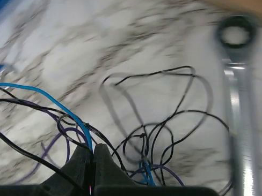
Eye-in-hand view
How far should the end effector advance along its axis to be level with the wrench at (243, 126) in mm?
Answer: 18 mm
Sideways adjustment for the wrench at (243, 126)?
Options: left by 114 mm | right by 114 mm
Answer: right by 114 mm
